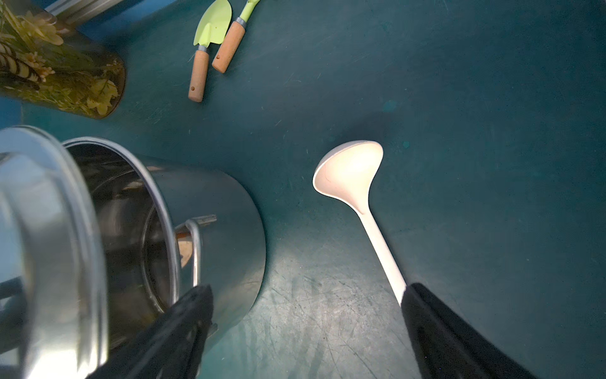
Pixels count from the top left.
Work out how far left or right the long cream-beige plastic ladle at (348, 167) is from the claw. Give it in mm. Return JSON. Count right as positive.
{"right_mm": 56}

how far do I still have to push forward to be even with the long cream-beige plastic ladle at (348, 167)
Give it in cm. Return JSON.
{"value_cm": 18.0}

